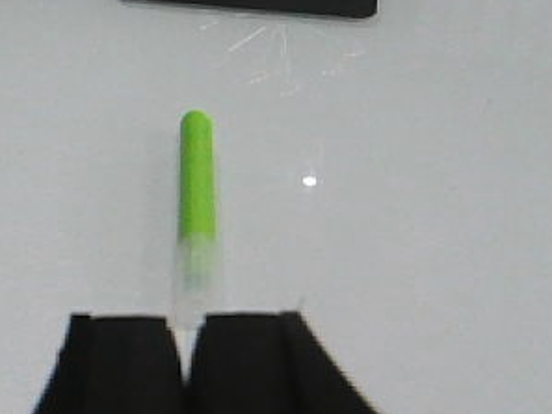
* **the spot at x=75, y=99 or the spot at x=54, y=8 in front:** the spot at x=75, y=99
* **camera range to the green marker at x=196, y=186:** 39 centimeters
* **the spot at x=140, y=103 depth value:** 46 centimeters
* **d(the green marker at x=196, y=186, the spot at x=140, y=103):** 9 centimeters
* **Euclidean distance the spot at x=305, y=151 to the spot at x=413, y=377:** 14 centimeters
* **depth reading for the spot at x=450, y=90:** 49 centimeters
